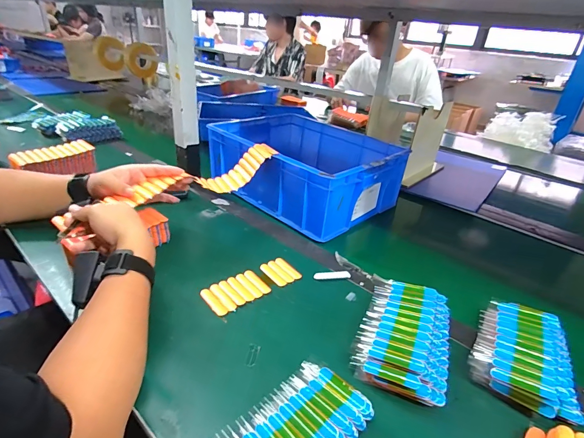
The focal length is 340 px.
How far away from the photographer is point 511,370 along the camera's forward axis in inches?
15.81

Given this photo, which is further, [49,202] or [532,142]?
[532,142]

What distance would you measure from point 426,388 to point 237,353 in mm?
226

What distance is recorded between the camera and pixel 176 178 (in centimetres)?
59.8

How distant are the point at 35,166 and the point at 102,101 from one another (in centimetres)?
145.2

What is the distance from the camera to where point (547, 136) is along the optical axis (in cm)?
159.1

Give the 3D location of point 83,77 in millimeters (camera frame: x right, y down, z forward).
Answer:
(-1307, -889, 2138)

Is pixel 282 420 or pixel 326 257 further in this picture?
pixel 326 257

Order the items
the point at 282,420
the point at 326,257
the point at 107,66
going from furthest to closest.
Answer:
the point at 107,66 → the point at 326,257 → the point at 282,420

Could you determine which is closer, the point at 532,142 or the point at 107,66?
the point at 532,142

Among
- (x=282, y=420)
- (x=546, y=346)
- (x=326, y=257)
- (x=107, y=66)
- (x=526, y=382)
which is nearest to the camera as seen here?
(x=282, y=420)

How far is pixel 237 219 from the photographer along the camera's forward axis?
0.72 meters

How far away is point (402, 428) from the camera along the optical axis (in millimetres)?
362

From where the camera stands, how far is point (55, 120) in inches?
43.57

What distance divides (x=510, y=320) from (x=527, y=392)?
0.389 feet

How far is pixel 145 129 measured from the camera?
60.36 inches

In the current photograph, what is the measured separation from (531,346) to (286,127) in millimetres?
788

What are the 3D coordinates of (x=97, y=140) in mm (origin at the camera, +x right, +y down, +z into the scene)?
(-612, -245, 1071)

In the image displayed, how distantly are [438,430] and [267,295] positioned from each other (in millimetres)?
274

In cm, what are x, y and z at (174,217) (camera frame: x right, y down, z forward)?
(-24.2, -0.4, 69.9)

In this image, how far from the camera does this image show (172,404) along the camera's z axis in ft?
1.23

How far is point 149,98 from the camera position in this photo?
5.006 ft

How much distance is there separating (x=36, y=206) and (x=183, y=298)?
42.4 centimetres
